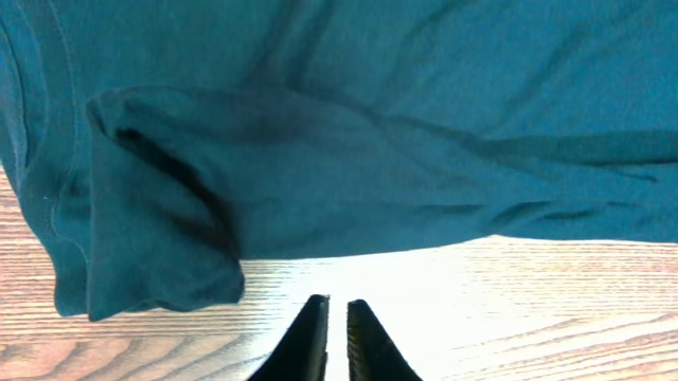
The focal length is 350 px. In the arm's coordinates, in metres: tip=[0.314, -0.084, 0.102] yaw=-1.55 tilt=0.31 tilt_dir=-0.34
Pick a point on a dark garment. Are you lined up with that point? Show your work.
Dark garment: at (231, 130)
Spot straight below the gripper: (317, 217)
Error right in the image: about -0.046 m
Error up in the image: about 0.050 m
Image right, in the arm's axes = (cos(yaw), sin(yaw)) = (cos(-1.55), sin(-1.55)) = (0.021, -1.000)
Image up, in the arm's axes = (-sin(yaw), cos(yaw)) = (1.000, 0.021)
Move = error right * image right + error up * image up = -0.046 * (0.021, -1.000) + 0.050 * (1.000, 0.021) = (0.049, 0.047) m
Target = tip + move = (0.314, -0.084) + (0.049, 0.047) = (0.363, -0.037) m
Length of the move = sqrt(0.049^2 + 0.047^2) = 0.068 m
Lined up (within 0.02 m)? 0.068 >= 0.02, so no
